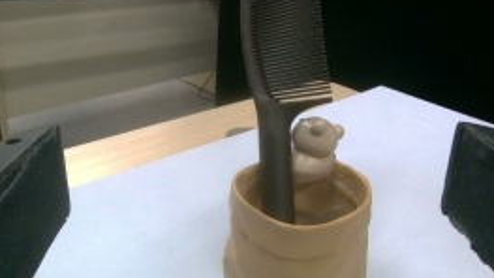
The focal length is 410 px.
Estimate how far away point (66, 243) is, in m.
0.274
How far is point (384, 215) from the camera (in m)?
0.321
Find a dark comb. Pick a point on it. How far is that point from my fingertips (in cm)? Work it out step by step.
Where the fingertips would meet: at (251, 138), depth: about 11.2 cm
Dark comb: at (282, 38), depth: about 23.1 cm
Forward = object depth - fingertip depth = 23.1 - 11.2 = 11.9 cm
Right of the fingertips: about 2.9 cm
Down from the fingertips: about -4.9 cm
Distance = sqrt(forward^2 + right^2 + down^2) = sqrt(11.9^2 + 2.9^2 + (-4.9)^2) = 13.2 cm
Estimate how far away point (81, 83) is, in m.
1.476
